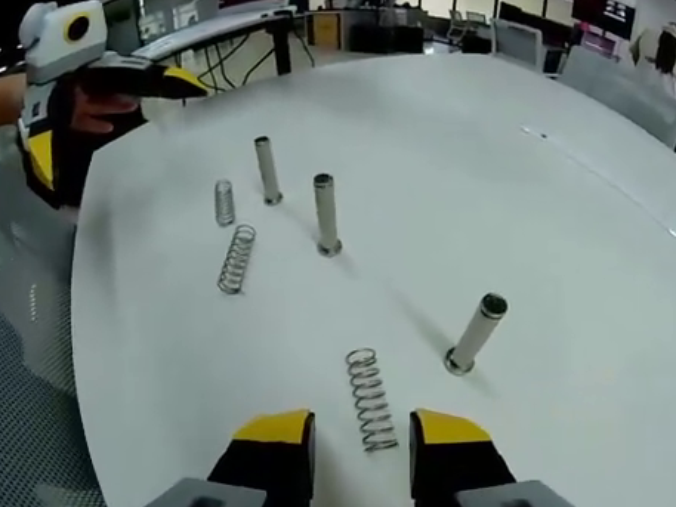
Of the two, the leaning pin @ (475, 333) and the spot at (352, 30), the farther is the spot at (352, 30).
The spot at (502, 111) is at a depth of 420 mm.
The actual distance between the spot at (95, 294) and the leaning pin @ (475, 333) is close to 270 mm.
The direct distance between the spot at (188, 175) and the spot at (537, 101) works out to 642 mm.
